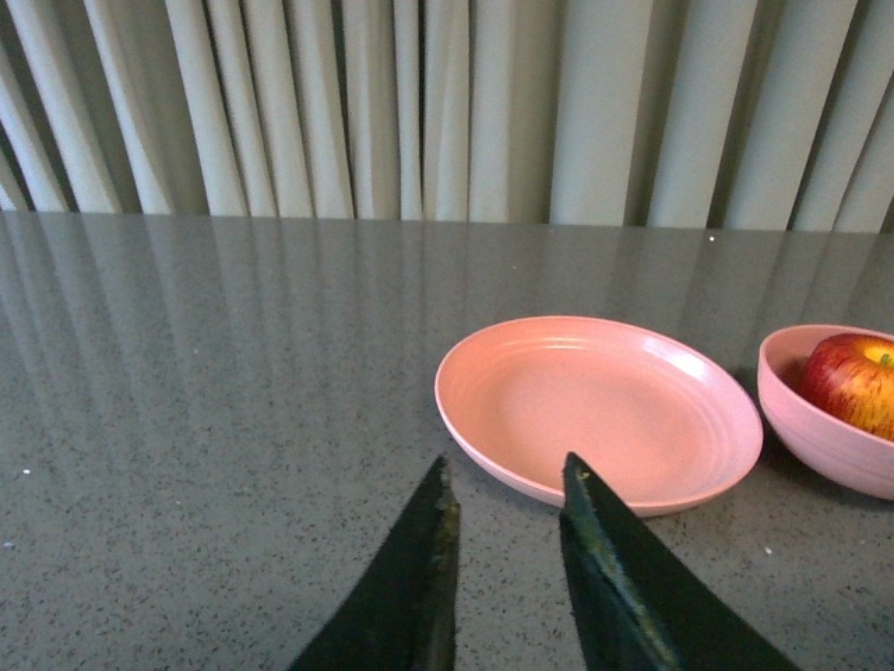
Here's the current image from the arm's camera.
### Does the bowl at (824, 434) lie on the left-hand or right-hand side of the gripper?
right

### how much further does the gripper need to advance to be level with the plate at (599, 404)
227 mm

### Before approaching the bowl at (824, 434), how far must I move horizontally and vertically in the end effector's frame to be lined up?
right 184 mm and down 111 mm

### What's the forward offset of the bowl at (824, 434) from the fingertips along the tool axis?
143 mm

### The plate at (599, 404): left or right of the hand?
right

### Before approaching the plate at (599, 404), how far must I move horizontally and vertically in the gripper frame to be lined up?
right 94 mm and down 154 mm

